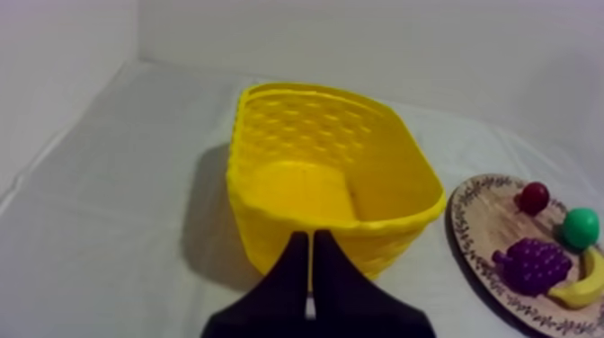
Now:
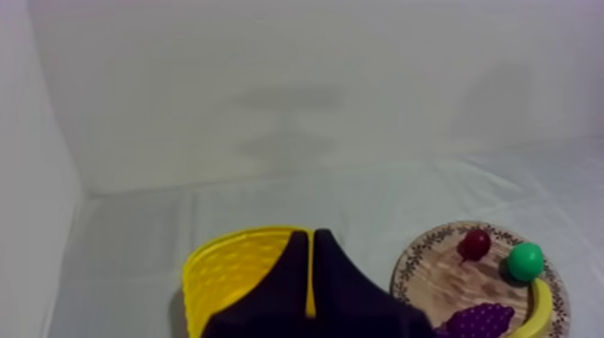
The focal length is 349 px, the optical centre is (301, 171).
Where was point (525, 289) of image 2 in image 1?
[577, 257]
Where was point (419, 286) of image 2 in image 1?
[476, 214]
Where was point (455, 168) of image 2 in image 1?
[513, 140]
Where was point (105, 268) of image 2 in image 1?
[137, 114]
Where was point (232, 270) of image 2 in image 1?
[285, 131]
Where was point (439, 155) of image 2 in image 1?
[499, 125]
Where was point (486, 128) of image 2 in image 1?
[548, 115]
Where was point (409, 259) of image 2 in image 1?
[468, 189]
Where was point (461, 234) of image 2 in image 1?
[518, 188]
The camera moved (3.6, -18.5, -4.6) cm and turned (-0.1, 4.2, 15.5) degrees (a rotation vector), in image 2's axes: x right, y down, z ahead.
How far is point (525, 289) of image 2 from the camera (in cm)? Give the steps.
In image 1: (577, 257)
Lens distortion: too large to triangulate
Estimated depth ≈ 48.6 cm
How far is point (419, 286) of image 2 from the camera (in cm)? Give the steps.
In image 1: (476, 214)
Lens distortion: too large to triangulate
Estimated depth ≈ 50.8 cm
